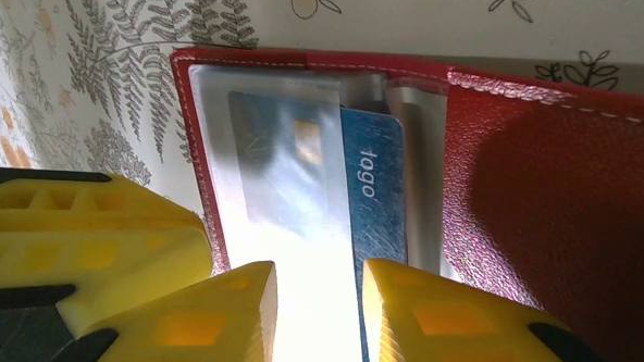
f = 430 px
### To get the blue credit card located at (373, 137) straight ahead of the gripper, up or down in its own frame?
The gripper should go up.

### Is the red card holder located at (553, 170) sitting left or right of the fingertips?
Right, that's it.

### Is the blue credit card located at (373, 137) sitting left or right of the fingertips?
Right, that's it.

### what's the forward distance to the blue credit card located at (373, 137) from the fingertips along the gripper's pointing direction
1.5cm.

